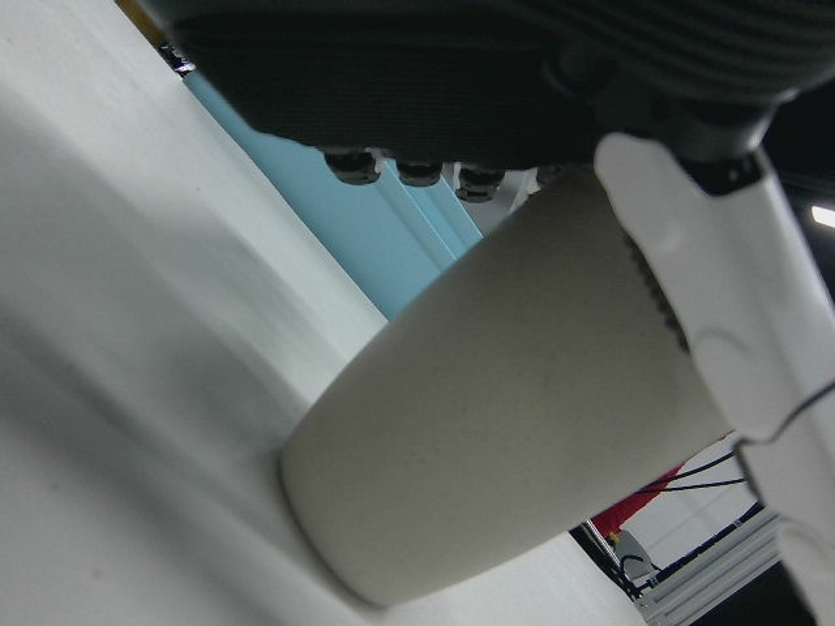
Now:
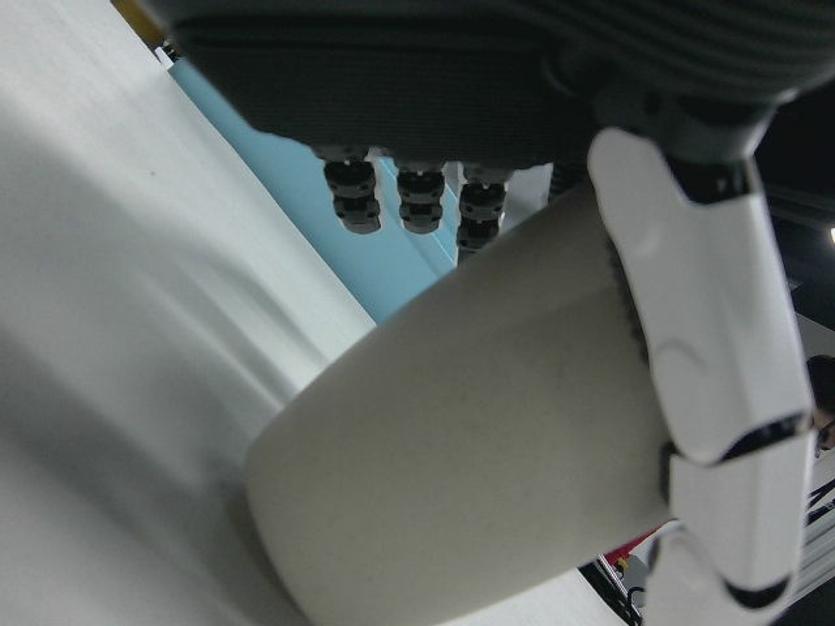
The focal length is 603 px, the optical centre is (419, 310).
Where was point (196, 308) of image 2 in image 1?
[246, 314]
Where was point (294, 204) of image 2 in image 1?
[303, 205]
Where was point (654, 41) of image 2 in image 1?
on the gripper
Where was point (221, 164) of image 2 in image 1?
[239, 172]
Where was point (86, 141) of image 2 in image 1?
[141, 165]
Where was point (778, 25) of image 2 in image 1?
on the gripper
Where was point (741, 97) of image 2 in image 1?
on the gripper
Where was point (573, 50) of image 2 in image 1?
on the gripper
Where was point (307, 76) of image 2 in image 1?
on the gripper
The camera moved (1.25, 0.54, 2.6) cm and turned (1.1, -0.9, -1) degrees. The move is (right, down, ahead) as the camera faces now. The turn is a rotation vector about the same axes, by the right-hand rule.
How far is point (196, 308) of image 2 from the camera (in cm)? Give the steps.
Match in image 1: (246, 314)
Lens distortion: small
Without the rotation = (246, 314) rotated by (-1.1, 0.9, 1) degrees = (256, 323)
Shift in x = 256 - 196 = 60 px
Pixels from centre = 256 - 419 = -163 px
Depth = (focal length * move right - pixels from centre * move ahead) / shift = (603 * 1.25 - (-163) * 2.6) / 60 = (753.75 - (-423.8)) / 60 = 1177.55 / 60 = 19.6 cm
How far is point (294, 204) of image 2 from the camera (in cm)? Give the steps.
Match in image 1: (303, 205)
Lens distortion: small
Without the rotation = (303, 205) rotated by (-1.1, 0.9, 1) degrees = (315, 215)
Shift in x = 315 - 294 = 21 px
Pixels from centre = 315 - 419 = -104 px
Depth = (focal length * move right - pixels from centre * move ahead) / shift = (603 * 1.25 - (-104) * 2.6) / 21 = (753.75 - (-270.4)) / 21 = 1024.15 / 21 = 48.8 cm
